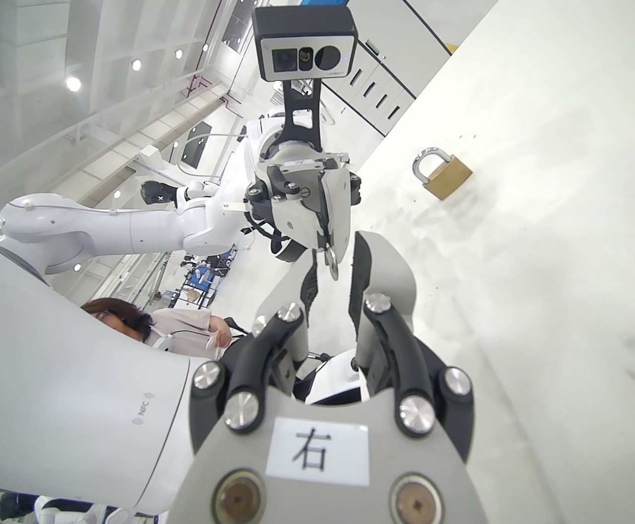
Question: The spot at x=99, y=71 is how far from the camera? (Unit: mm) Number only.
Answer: 2990

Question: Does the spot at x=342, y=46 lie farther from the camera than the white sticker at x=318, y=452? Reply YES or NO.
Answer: YES.

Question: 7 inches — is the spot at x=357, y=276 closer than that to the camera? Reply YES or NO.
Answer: YES.

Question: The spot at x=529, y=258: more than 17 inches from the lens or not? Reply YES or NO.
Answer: NO.

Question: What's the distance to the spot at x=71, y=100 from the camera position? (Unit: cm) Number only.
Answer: 284.5

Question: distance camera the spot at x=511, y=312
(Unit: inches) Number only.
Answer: 6.7

